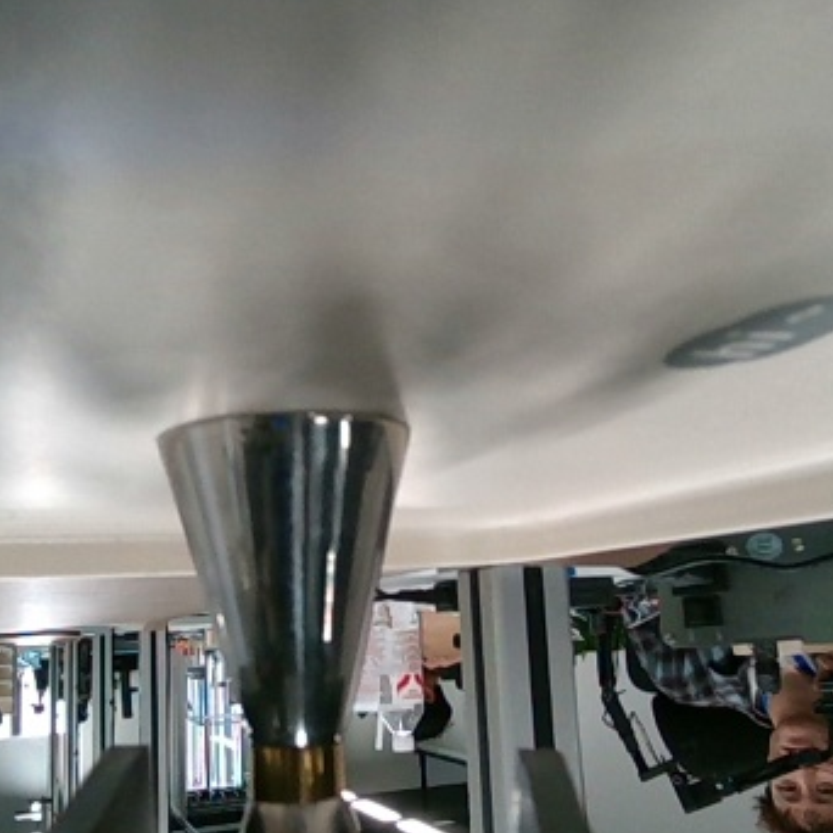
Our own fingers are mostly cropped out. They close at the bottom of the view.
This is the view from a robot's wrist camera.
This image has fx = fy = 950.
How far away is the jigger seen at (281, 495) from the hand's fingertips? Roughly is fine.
7 centimeters
